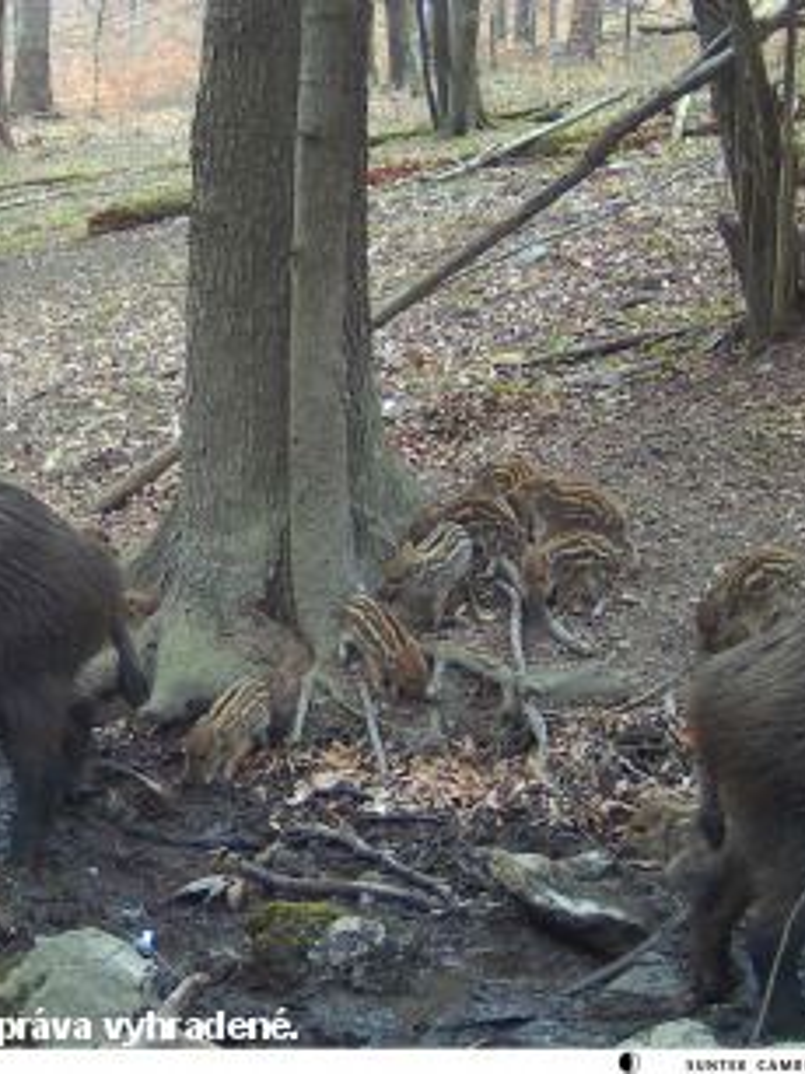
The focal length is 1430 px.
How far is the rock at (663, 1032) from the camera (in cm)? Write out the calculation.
Opposite edges: (618, 1047), (718, 1044)
Real size ≈ 27.3 cm
Size in pixels = √((718 - 618)² + (1047 - 1044)²) = 100 px
Depth = focal length × real size / size in pixels = 1430 × 27.3 / 100 = 390.4 cm
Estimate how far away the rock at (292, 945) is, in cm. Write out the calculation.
Opposite edges: (249, 912), (346, 912)
Real size ≈ 29.8 cm
Size in pixels = 346 - 249 = 97 px
Depth = focal length × real size / size in pixels = 1430 × 29.8 / 97 = 439.3 cm
